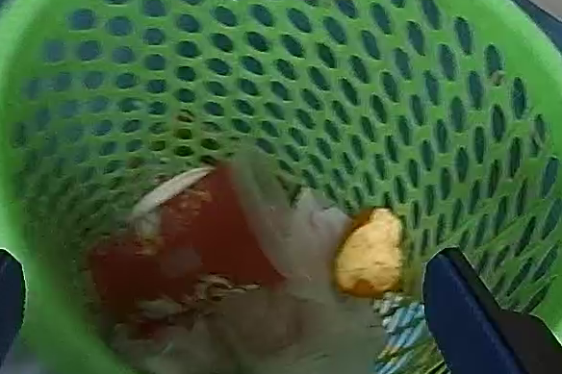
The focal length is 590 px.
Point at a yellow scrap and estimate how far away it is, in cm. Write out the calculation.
Position in the image: (371, 254)
Edge pixels: (367, 298), (370, 208)
Apparent size = √((370 − 367)² + (298 − 208)²) = 90 px
Real size ≈ 5.8 cm
Distance = focal length × real size / apparent size = 590 × 5.8 / 90 = 38.0 cm
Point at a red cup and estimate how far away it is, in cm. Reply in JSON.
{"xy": [193, 263], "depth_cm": 30.7}
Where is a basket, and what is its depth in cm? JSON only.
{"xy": [540, 62], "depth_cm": 25.9}
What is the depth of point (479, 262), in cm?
27.9
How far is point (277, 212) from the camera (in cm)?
33.0
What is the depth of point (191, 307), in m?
0.306
